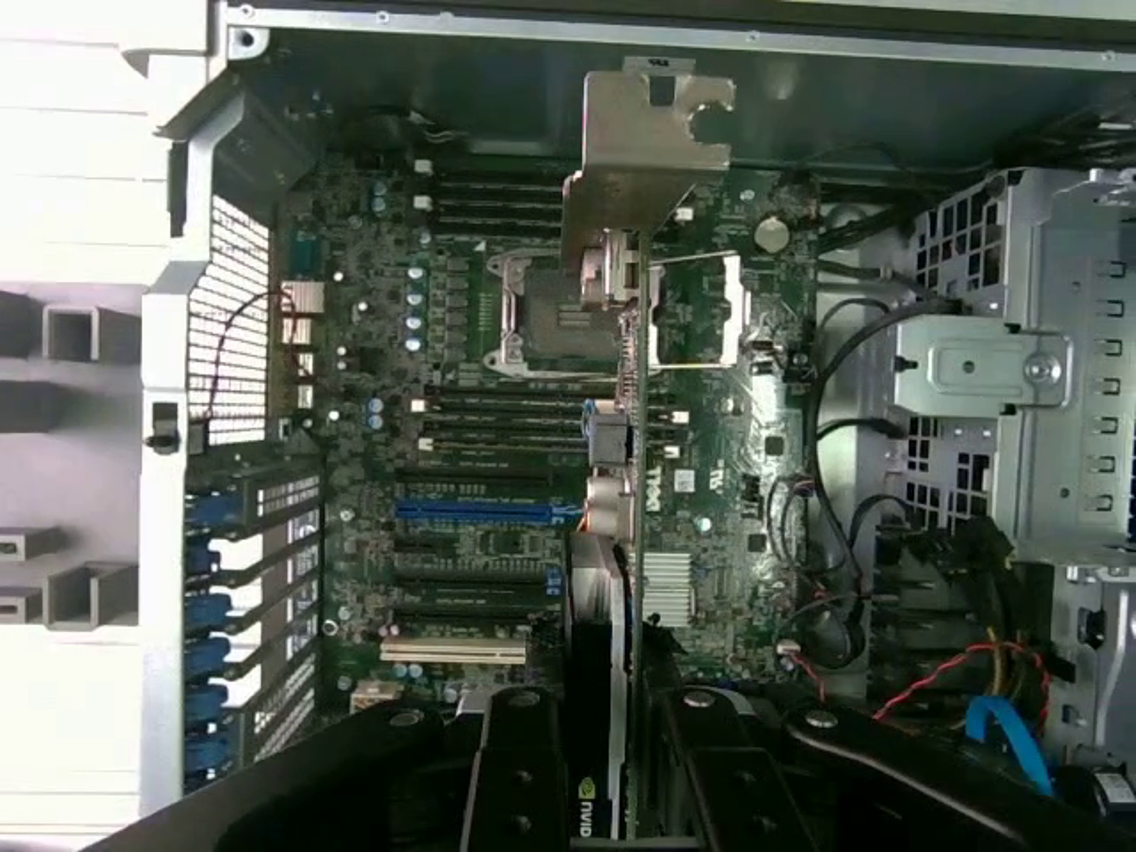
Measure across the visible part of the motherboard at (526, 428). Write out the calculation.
Real size ≈ 28.5 cm
Endpoints: (314, 434), (800, 422)
Size in pixels = √((800 − 314)² + (434 − 422)²) = 486 px
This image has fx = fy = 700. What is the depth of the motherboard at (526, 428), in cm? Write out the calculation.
Depth = focal length × real size / size in pixels = 700 × 28.5 / 486 = 41.0 cm
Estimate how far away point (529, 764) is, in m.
0.086
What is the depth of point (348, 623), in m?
0.412
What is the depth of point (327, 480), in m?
0.408
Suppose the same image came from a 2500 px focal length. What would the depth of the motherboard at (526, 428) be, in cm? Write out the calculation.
Depth = focal length × real size / size in pixels = 2500 × 28.5 / 486 = 146.6 cm
